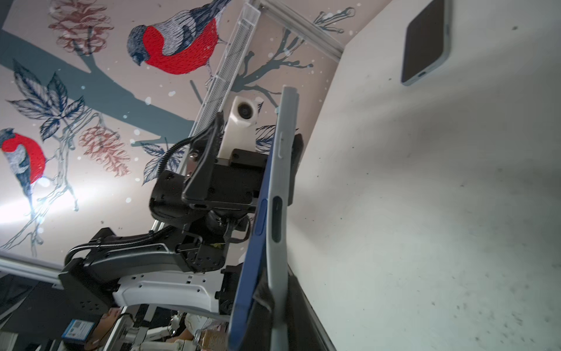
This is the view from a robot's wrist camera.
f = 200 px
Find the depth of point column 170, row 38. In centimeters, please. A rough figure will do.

65 cm

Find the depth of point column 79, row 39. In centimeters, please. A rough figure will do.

59 cm

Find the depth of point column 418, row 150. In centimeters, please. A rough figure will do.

28 cm

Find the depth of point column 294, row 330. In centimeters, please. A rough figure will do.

6 cm

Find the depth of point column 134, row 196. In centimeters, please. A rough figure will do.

65 cm

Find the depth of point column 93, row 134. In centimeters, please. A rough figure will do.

61 cm

